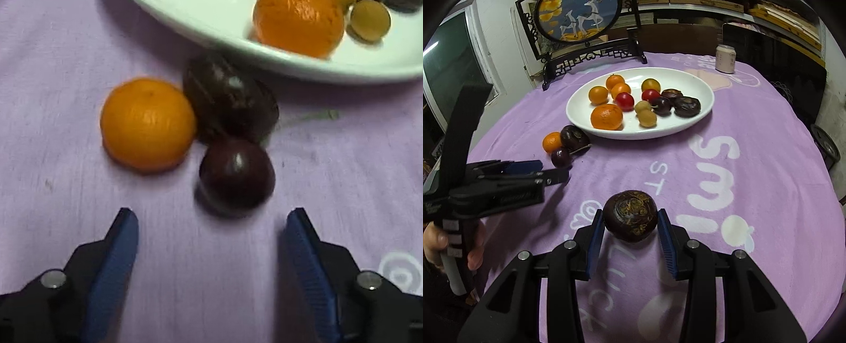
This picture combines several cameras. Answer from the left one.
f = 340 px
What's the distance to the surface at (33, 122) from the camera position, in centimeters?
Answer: Around 14.0 centimeters.
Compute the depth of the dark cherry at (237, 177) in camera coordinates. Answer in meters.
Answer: The camera is 0.118 meters from the dark cherry at (237, 177).
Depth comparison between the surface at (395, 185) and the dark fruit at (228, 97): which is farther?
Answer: The surface at (395, 185) is further away.
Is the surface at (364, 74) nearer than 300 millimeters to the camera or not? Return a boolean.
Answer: true
